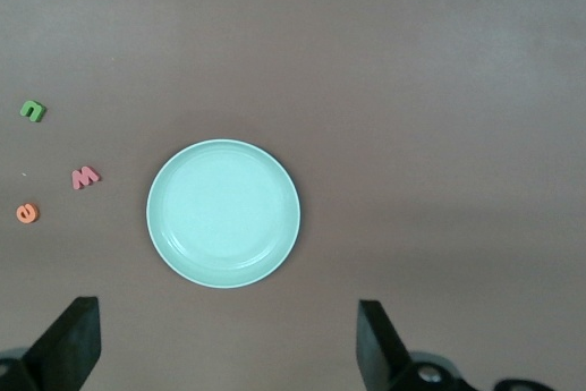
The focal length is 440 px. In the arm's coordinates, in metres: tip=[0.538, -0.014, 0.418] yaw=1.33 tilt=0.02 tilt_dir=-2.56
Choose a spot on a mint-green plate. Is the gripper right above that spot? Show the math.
Mint-green plate: pixel (224, 213)
Going straight down, the gripper lands at: (253, 163)
Error right in the image ≈ -0.040 m
Error up in the image ≈ -0.068 m
Image right, in the arm's axes = (cos(yaw), sin(yaw)) = (cos(1.33), sin(1.33)) = (0.238, 0.971)
Image up, in the arm's axes = (-sin(yaw), cos(yaw)) = (-0.971, 0.238)
Move = error right · image right + error up · image up = -0.040 · (0.238, 0.971) + (-0.068) · (-0.971, 0.238) = (0.057, -0.055) m
New position = tip + move = (0.538, -0.014) + (0.057, -0.055) = (0.595, -0.069) m
Length of the move = √(0.057² + (-0.055)²) = 0.079 m
Lined up (within 0.02 m)? 0.079 ≥ 0.02, so no
